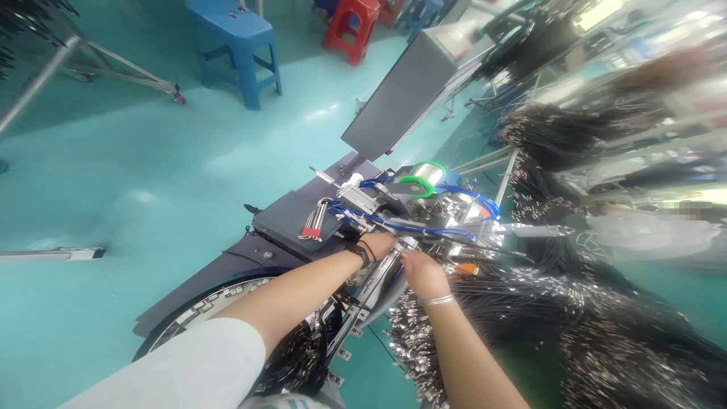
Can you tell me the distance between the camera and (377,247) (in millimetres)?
383

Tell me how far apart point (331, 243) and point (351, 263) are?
20.2 cm

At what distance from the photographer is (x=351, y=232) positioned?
22.99 inches

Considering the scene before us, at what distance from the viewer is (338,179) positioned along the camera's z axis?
0.64 metres

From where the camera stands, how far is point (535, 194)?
35.87 inches

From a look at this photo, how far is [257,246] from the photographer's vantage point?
58.2cm

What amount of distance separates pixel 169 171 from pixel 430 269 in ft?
4.76

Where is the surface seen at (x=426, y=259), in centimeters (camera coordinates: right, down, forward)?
(12.7, 13.4, 32.5)

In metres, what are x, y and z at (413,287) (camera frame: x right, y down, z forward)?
(0.100, 0.194, 0.312)

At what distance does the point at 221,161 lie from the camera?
3.715ft

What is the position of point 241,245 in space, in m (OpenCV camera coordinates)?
(-0.371, 0.179, 0.578)

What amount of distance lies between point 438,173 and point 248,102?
1.50 metres

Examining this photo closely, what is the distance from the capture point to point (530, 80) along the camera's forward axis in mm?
2083

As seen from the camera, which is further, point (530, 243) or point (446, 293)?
point (530, 243)

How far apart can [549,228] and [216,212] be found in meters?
1.38

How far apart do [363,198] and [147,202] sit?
1378 millimetres

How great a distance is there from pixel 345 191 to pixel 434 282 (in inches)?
11.96

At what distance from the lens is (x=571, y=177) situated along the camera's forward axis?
1235 mm

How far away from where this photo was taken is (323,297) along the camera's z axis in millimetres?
277
